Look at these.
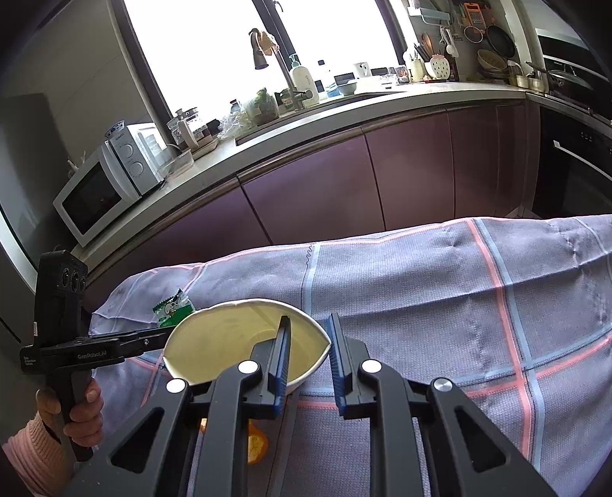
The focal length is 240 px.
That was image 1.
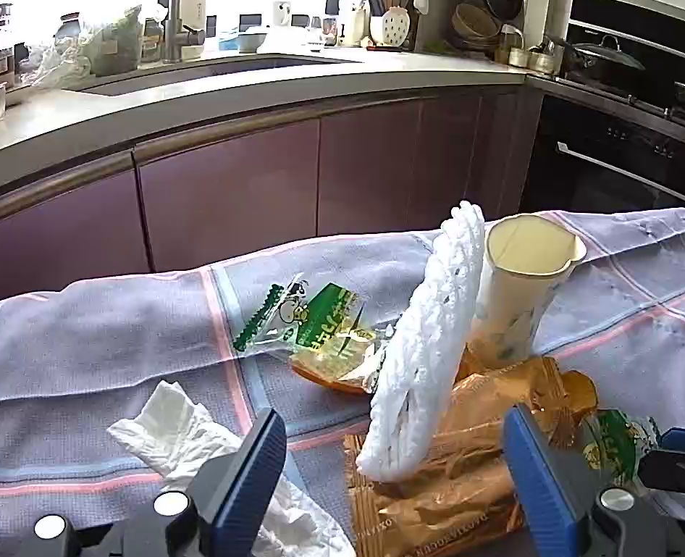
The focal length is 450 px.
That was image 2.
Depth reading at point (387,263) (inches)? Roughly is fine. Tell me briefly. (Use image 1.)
It's roughly 8 in from the lens.

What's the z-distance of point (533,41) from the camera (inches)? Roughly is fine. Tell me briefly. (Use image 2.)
About 64 in.

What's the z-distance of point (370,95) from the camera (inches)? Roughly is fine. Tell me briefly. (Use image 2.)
Maybe 32 in.

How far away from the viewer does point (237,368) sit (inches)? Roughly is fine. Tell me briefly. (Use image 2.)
9 in or so.

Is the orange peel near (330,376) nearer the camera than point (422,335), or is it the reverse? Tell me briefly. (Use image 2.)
It looks like point (422,335) is nearer.

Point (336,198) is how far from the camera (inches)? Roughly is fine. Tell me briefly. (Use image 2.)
Depth: 33 in.

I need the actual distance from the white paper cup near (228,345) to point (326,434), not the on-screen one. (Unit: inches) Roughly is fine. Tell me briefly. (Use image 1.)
Roughly 3 in.

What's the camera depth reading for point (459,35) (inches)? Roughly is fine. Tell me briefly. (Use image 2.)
Roughly 69 in.

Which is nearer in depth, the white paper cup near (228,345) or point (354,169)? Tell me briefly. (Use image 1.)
Looks like the white paper cup near (228,345).

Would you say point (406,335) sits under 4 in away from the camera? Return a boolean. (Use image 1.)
False

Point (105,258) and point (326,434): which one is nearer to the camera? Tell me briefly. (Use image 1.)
Point (326,434) is closest.

